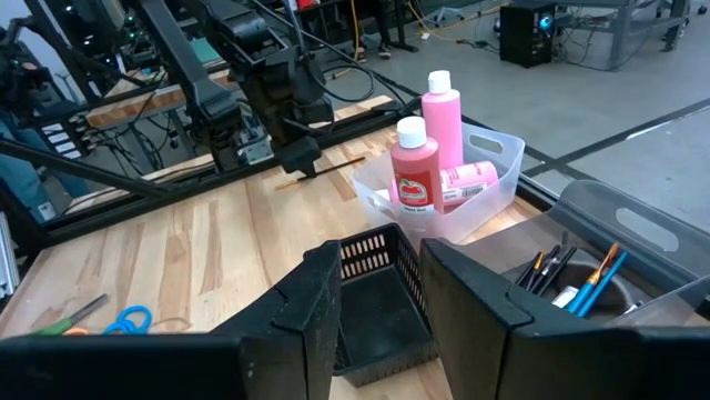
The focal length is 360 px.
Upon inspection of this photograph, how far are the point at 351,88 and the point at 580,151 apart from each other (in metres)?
2.205

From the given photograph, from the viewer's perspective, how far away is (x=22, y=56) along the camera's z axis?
169.9cm

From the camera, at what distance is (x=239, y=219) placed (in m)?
0.592

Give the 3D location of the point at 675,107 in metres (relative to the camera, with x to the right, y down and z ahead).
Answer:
(2.035, -0.585, 2.267)

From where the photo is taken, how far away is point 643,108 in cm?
233.3

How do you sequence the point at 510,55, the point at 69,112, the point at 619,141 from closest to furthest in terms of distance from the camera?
the point at 69,112 → the point at 619,141 → the point at 510,55

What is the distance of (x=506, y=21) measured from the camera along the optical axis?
338.7 cm

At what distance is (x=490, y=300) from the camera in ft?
0.224

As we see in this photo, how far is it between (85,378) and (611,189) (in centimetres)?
41.6

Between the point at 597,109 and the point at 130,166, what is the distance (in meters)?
2.893

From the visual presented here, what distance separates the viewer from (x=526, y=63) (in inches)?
132.02

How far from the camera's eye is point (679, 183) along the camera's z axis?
1.702m

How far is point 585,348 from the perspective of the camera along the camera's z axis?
0.042 meters

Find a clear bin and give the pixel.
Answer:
[506, 183]

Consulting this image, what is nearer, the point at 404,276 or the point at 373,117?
the point at 404,276

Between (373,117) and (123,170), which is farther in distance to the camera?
(123,170)

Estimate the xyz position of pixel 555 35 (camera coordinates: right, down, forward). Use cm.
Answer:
(187.5, -152.6, 332.8)

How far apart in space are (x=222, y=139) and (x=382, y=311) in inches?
17.94
